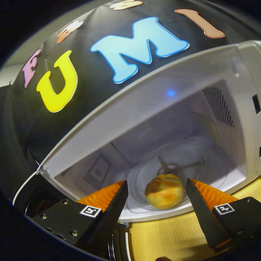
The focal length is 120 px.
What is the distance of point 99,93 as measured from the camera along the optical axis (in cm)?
45.7

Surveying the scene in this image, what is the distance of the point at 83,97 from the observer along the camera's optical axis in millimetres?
474

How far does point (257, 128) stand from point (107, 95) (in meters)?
0.474

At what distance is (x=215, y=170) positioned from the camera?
6.14 inches

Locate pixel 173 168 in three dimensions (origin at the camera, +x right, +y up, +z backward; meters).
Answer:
(0.088, -0.093, -0.227)

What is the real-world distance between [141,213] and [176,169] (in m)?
0.126

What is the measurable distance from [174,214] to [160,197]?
0.197 feet

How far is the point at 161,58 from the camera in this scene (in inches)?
14.11

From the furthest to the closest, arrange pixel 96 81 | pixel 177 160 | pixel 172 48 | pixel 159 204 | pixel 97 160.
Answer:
pixel 96 81 > pixel 172 48 > pixel 97 160 > pixel 177 160 > pixel 159 204

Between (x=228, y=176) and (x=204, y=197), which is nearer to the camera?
(x=204, y=197)

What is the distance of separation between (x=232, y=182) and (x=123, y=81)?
1.557 feet

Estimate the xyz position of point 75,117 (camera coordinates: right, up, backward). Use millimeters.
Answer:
(-257, 70, -506)

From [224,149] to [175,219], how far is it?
17.2 centimetres

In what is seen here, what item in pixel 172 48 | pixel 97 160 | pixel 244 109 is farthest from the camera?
pixel 172 48

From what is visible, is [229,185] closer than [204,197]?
No

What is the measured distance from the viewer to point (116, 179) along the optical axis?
280 mm

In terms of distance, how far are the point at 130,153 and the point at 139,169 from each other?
0.076 meters

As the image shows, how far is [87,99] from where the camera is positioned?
1.550ft

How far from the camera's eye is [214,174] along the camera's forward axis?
15.0cm

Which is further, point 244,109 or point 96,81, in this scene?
point 96,81

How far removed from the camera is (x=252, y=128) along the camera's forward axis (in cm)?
7.3

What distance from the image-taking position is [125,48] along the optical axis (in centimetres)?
36.9

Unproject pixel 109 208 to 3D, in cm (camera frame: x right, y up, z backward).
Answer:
(-2.2, -7.4, -7.9)
